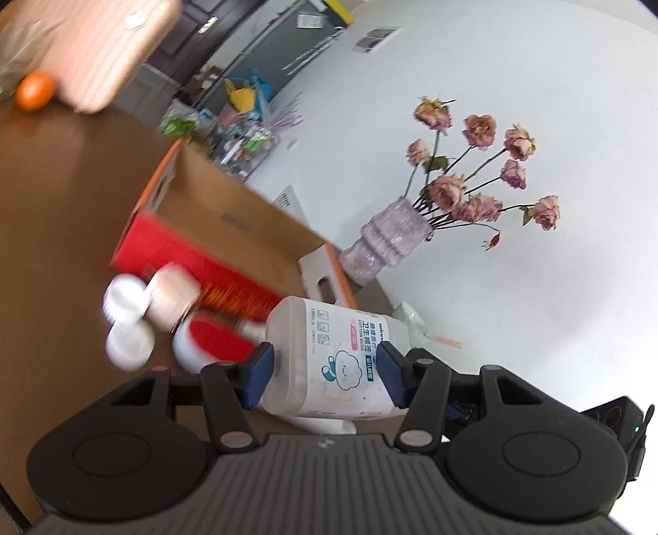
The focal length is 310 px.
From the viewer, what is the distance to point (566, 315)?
1.882 ft

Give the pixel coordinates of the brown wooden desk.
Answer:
(54, 231)

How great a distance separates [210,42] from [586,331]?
4.88m

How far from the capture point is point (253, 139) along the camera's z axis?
6.061 feet

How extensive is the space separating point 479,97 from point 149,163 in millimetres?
1217

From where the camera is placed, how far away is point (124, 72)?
0.32 metres

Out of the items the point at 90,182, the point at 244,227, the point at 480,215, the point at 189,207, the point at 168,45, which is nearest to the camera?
the point at 90,182

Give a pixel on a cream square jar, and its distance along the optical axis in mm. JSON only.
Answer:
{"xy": [173, 294], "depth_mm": 249}

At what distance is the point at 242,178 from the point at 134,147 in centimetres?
178.3

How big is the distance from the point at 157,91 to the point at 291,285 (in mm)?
3714

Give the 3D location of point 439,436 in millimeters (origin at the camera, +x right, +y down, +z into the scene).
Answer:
(25, 37, 59)

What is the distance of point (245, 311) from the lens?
33.5 cm

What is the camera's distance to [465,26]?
1226 mm

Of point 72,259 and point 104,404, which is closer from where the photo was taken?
point 104,404

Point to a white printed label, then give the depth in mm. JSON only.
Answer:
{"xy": [341, 354], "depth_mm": 150}

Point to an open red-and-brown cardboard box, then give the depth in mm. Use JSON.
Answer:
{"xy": [230, 231], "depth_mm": 483}

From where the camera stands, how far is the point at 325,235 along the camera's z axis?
1314 mm

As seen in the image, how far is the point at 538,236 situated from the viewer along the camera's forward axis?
2.269 feet

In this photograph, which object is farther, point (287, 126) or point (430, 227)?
point (287, 126)

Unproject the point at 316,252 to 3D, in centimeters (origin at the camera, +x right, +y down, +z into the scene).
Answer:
(-2.1, -4.2, 58.4)

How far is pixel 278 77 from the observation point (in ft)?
8.35
